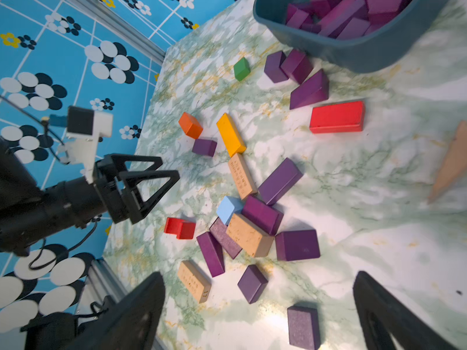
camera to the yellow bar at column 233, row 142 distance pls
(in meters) About 0.330 m from the camera.
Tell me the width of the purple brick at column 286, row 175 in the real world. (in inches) The purple brick at column 286, row 175: about 1.2 in.
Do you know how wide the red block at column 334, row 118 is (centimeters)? Just about 3.2 cm.
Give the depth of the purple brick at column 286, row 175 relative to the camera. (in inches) Its depth is about 10.0 in.
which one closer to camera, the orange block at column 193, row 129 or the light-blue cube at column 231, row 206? The light-blue cube sits closer.
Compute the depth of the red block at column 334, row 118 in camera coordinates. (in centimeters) Roughly 23.2 cm from the viewpoint.
